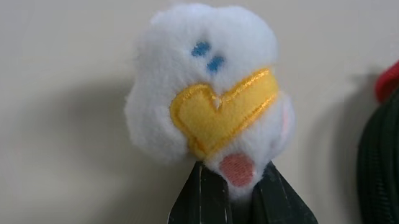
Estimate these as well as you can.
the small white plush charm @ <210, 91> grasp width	0.050 meters
